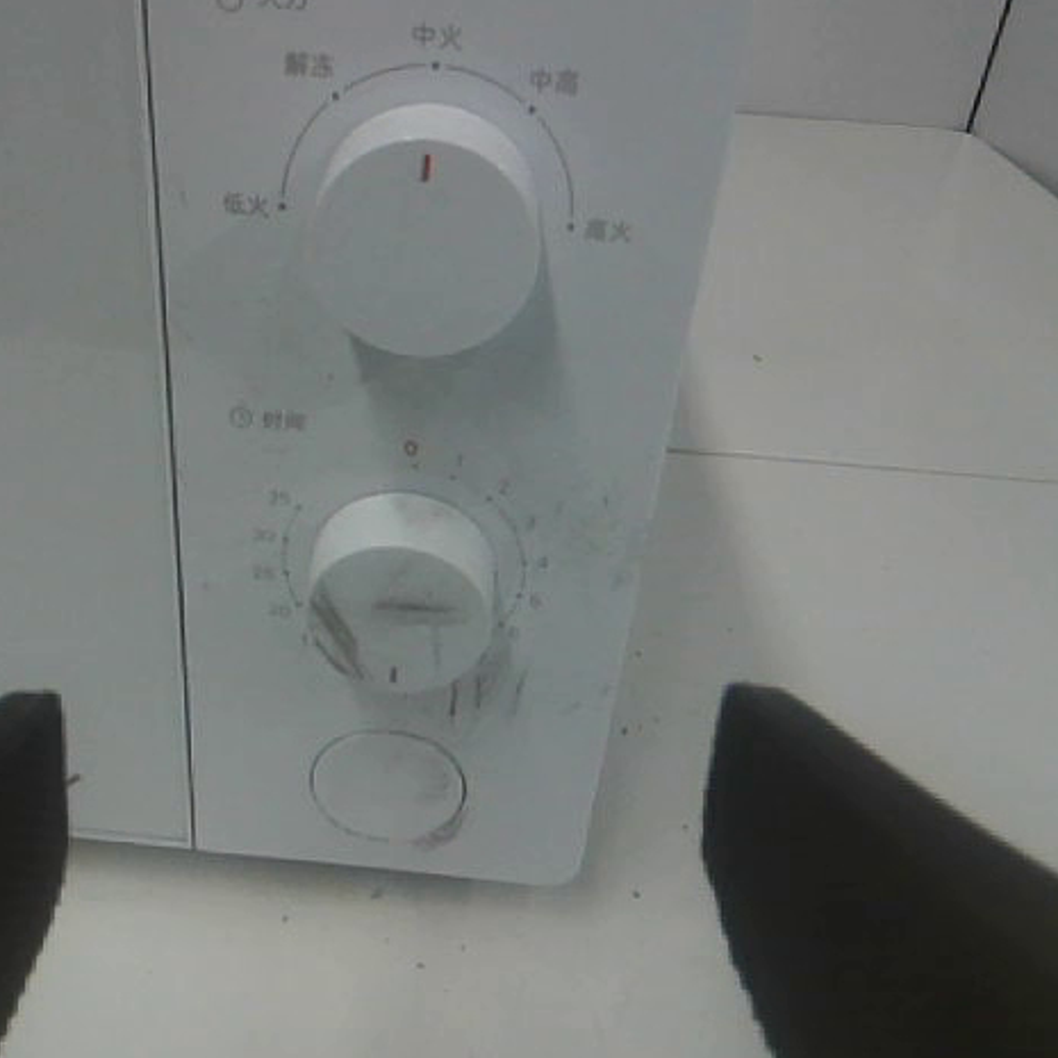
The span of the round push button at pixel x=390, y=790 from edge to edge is 3 centimeters.
